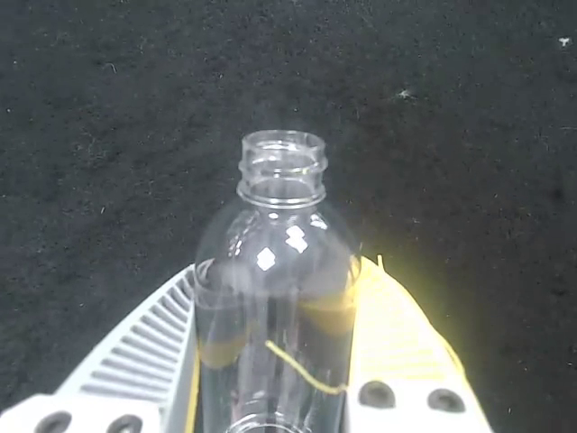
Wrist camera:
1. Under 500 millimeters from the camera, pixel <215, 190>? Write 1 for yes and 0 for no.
1
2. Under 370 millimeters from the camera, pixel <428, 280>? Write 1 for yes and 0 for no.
1
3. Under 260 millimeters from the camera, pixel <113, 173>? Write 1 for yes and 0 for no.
1
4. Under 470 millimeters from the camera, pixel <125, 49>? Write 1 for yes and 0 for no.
1
